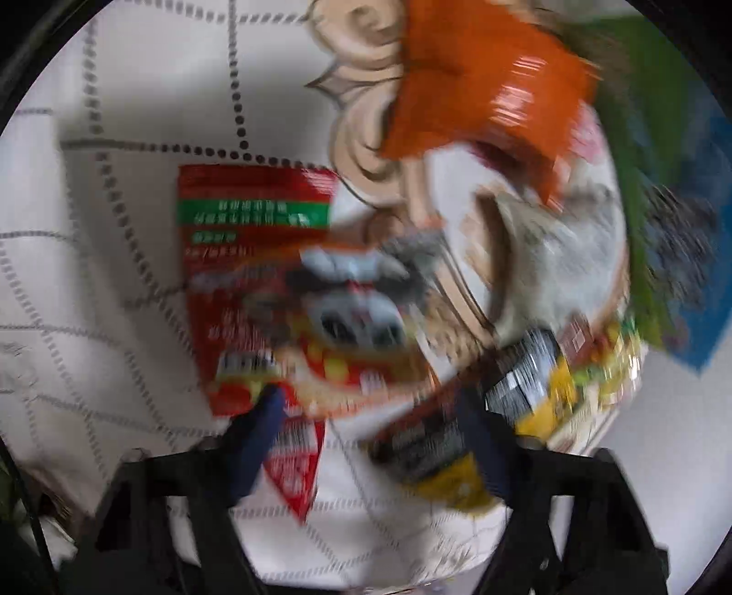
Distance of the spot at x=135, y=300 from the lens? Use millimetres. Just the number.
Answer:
88
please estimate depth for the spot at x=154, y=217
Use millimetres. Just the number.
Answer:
82
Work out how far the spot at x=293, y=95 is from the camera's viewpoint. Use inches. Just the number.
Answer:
3.2
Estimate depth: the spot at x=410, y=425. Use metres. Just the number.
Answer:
0.155
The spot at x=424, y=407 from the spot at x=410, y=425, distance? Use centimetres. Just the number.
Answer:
1.4
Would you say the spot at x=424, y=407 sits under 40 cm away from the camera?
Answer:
Yes.
